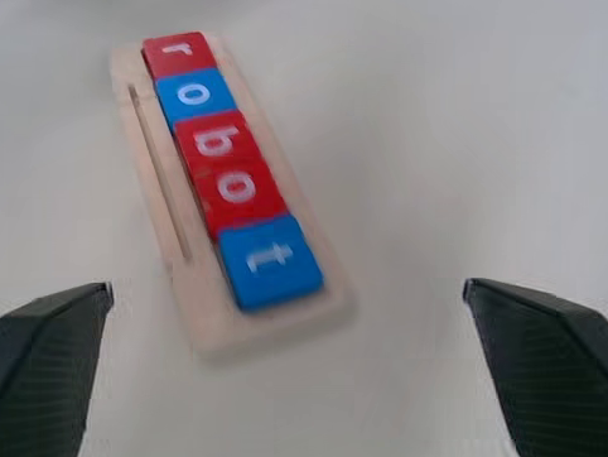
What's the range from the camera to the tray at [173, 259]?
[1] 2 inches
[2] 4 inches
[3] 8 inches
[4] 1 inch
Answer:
[3]
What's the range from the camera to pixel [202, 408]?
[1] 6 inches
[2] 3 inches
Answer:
[1]
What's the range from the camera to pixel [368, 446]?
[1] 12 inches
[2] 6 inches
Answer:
[2]
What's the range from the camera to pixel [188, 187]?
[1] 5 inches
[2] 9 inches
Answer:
[2]
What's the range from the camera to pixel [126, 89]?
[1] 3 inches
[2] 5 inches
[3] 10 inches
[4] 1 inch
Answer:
[3]
